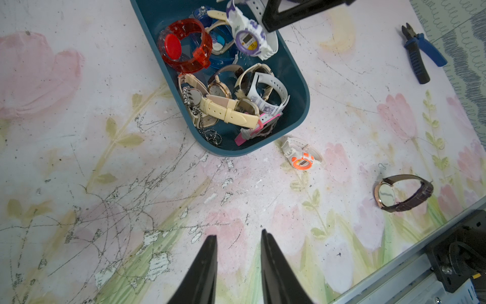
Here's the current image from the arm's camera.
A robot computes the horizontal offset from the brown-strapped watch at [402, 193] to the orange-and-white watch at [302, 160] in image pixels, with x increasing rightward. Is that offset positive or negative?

negative

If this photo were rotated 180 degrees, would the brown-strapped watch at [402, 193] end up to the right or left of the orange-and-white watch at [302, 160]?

left

